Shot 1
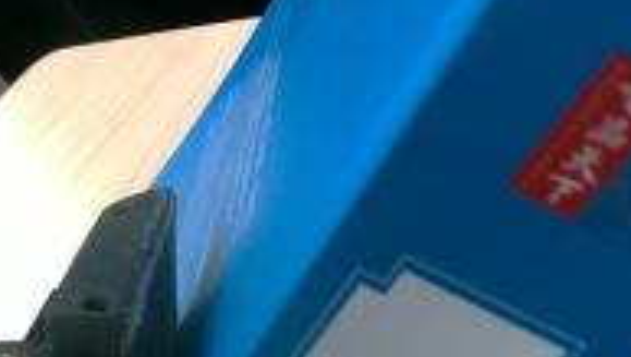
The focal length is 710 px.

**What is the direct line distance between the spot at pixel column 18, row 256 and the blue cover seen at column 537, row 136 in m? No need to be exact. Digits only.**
0.37

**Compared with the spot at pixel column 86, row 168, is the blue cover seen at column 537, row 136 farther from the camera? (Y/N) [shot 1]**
N

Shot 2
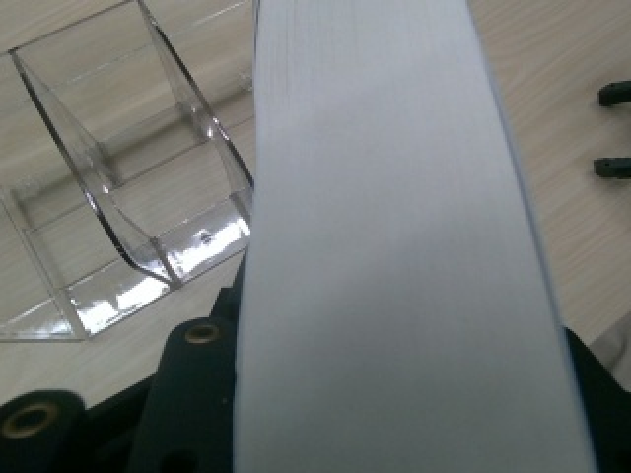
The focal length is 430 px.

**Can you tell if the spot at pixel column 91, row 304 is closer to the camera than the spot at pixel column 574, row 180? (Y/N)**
Y

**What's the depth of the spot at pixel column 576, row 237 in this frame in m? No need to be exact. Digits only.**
0.39

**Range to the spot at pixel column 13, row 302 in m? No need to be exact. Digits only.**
0.33

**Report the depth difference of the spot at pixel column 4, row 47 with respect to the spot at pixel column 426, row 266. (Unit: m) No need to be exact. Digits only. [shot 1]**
1.31

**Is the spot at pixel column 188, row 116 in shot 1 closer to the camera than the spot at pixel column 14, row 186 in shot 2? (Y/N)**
N

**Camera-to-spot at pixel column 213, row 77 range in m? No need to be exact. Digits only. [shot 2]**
0.39

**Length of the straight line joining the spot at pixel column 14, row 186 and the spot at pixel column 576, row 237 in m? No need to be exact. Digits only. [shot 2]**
0.49

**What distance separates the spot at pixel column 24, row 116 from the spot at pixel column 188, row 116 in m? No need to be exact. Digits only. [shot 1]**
0.17

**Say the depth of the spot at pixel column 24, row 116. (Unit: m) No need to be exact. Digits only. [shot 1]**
0.52

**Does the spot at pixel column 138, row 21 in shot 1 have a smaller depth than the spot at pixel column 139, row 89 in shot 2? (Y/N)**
N

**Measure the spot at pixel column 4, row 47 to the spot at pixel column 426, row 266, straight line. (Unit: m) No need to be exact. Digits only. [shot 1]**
1.48

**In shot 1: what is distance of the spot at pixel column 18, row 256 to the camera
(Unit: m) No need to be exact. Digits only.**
0.38

